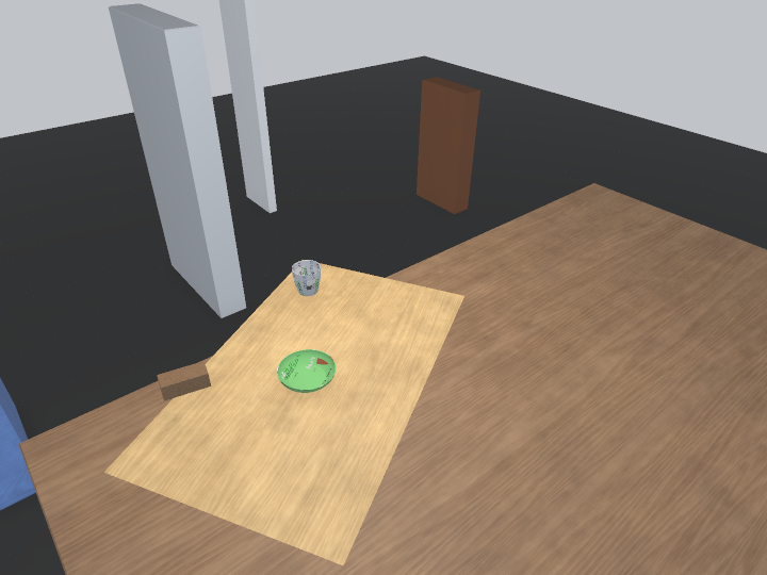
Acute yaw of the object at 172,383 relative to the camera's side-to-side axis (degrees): 27
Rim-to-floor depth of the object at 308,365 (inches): 0.8
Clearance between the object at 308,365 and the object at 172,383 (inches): 4.3
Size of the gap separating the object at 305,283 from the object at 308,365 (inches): 7.2
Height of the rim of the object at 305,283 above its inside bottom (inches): 1.9
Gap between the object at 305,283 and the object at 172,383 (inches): 10.0
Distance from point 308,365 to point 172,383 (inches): 8.6
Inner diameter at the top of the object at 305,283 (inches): 2.1
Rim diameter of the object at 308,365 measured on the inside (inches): 3.7
